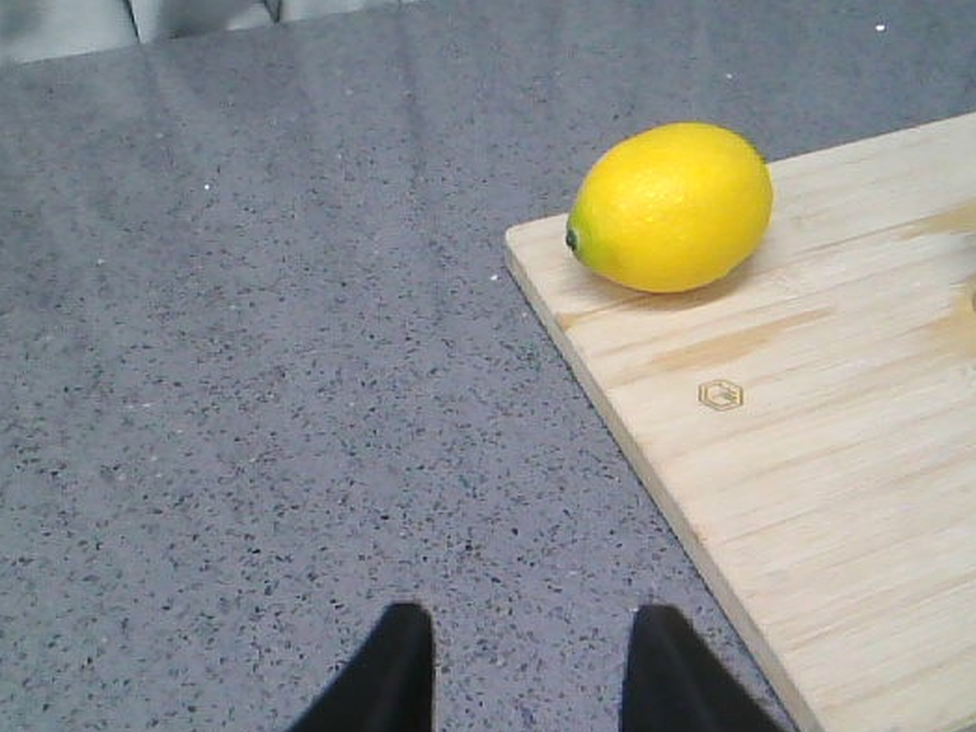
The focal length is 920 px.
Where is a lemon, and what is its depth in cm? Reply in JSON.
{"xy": [671, 211], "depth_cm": 34.1}
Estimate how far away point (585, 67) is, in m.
0.588
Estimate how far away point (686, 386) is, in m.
0.343
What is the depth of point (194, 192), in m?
0.487
